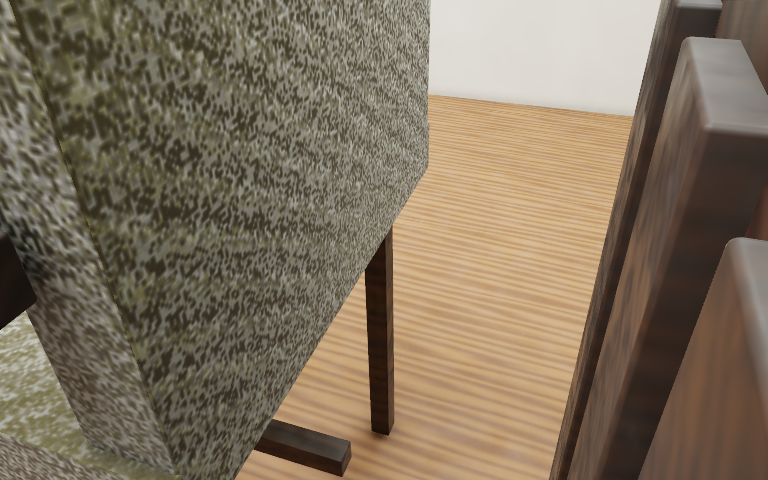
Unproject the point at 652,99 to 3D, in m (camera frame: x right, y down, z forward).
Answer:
(0.097, -0.051, 0.215)

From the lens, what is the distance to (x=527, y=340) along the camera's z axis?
111.3 centimetres

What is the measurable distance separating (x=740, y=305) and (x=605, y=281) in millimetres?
203

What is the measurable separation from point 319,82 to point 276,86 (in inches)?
2.30

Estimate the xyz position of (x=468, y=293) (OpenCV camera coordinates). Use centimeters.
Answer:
(17.5, 11.1, 122.9)

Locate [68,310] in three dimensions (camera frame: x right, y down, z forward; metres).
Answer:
(-0.139, 0.031, 0.261)

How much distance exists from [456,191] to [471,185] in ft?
0.18

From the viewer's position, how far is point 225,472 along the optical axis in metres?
0.36

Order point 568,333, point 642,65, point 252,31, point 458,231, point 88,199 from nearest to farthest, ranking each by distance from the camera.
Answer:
point 88,199, point 252,31, point 568,333, point 458,231, point 642,65

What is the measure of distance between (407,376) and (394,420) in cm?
10.2

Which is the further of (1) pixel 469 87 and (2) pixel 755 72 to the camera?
(1) pixel 469 87

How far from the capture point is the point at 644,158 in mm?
227

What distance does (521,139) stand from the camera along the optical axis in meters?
1.84

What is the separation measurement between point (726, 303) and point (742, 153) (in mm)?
51

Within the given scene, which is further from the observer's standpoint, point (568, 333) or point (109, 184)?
point (568, 333)

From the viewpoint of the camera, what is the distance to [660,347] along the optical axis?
14.6 cm

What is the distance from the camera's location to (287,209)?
14.96 inches

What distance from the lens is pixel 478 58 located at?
2044 mm

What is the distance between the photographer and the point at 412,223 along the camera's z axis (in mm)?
1454

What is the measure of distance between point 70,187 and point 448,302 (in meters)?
1.03

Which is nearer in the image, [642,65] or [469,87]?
[642,65]

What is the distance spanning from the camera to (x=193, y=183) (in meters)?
0.28

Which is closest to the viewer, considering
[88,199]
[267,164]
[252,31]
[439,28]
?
[88,199]
